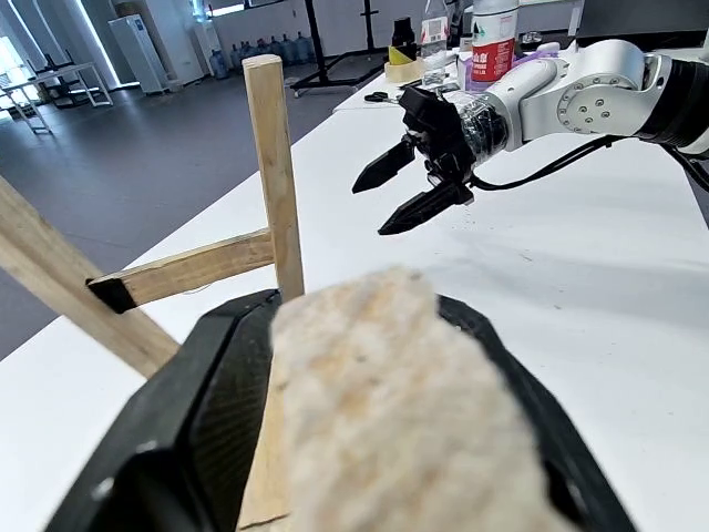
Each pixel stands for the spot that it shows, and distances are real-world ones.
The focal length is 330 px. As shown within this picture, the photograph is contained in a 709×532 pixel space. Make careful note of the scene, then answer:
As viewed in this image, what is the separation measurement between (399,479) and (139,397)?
4.8 cm

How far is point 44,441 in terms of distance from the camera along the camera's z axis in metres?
0.30

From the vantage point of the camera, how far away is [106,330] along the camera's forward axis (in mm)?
192

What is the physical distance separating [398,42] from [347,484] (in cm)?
121.0

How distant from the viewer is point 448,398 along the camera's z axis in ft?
0.20

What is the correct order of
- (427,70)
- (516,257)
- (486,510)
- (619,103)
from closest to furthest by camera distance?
(486,510), (619,103), (516,257), (427,70)

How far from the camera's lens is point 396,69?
102.9 centimetres

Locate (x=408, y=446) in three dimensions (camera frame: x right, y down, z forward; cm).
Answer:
(0.9, 2.9, 5.9)

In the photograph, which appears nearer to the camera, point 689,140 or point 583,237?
point 689,140

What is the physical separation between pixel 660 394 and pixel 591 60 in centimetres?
27.8

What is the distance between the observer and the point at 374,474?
2.38 inches

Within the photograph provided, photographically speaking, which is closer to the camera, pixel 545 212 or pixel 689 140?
pixel 689 140

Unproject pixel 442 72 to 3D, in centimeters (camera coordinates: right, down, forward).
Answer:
(24.6, -59.8, 95.0)

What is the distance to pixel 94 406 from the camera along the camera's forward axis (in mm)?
325

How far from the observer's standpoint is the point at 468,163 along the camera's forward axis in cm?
31.7

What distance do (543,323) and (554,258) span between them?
0.10m

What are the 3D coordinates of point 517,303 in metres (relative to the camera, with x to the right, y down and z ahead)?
(0.167, 0.019, 0.346)

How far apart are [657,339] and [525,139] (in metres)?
0.22

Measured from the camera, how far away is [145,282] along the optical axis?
0.19m

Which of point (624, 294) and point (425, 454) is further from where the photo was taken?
point (624, 294)

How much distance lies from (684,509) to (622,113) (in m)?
0.29

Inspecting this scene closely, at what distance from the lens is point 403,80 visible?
1.03 metres

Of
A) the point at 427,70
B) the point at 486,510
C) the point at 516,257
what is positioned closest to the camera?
the point at 486,510
